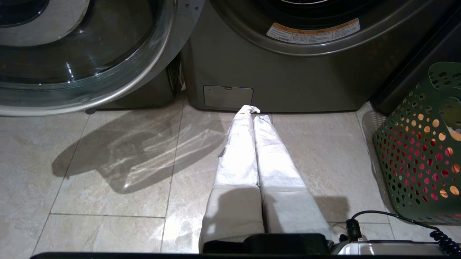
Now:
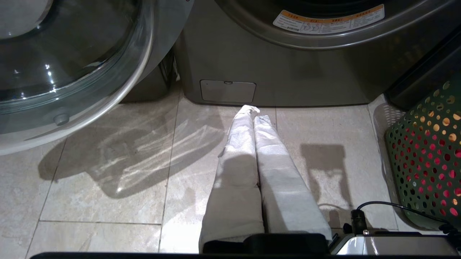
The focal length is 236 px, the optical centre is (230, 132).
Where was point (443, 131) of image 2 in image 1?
[419, 125]
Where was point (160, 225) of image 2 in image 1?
[164, 218]
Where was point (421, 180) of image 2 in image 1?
[405, 172]
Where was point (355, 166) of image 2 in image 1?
[346, 165]
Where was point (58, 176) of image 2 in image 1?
[70, 173]
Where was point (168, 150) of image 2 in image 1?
[172, 151]
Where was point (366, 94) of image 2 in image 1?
[352, 100]
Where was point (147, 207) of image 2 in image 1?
[152, 202]
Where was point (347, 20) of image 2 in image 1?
[329, 31]
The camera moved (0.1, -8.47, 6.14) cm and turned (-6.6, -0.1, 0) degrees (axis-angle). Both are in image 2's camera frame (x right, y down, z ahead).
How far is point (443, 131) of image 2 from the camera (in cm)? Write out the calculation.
Match in image 1: (419, 125)
Lens distortion: small
With the camera's turn undone = (419, 125) rotated by (6.6, 0.1, 0) degrees = (422, 98)
Shift in y = 98 - 131 = -33 px
Pixels from centre = 98 - 132 = -34 px
Depth = (focal length * move down - pixels from centre * move ahead) / shift = (236 * (-8.47) - (-34) * 6.14) / (-33) = (-1998.92 - (-208.76)) / (-33) = -1790.16 / (-33) = 54.2 cm
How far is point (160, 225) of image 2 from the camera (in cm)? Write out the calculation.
Match in image 1: (164, 218)
Lens distortion: small
With the camera's turn undone = (164, 218) rotated by (6.6, 0.1, 0) degrees = (167, 188)
Shift in y = 188 - 225 = -37 px
Pixels from centre = 188 - 132 = 56 px
Depth = (focal length * move down - pixels from centre * move ahead) / shift = (236 * (-8.47) - 56 * 6.14) / (-37) = (-1998.92 - 343.84) / (-37) = -2342.76 / (-37) = 63.3 cm
